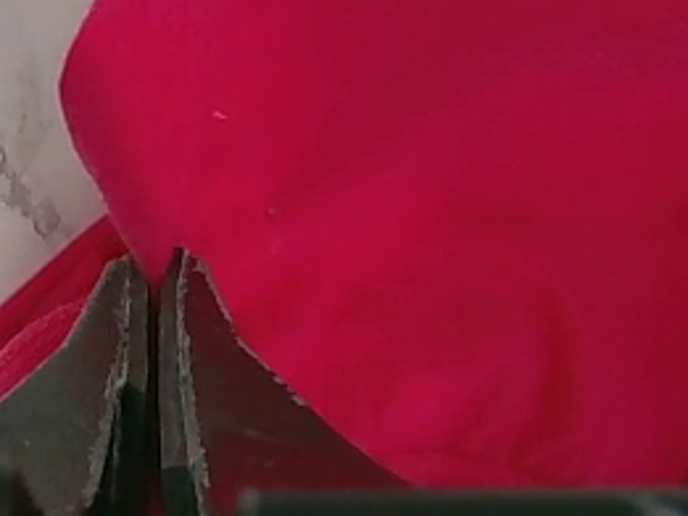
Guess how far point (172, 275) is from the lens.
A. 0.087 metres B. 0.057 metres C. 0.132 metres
C.
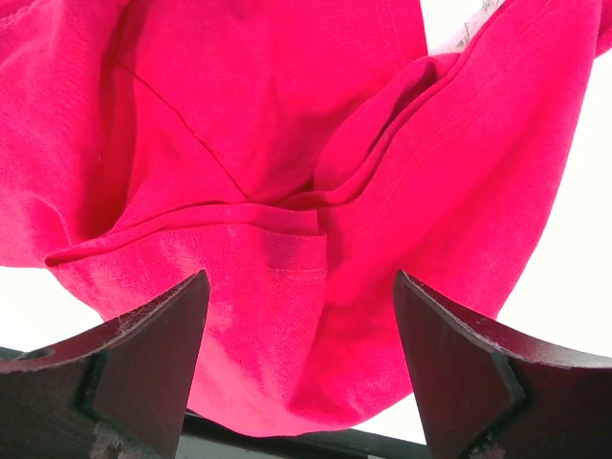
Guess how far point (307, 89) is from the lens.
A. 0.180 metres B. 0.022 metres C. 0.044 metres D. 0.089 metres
A.
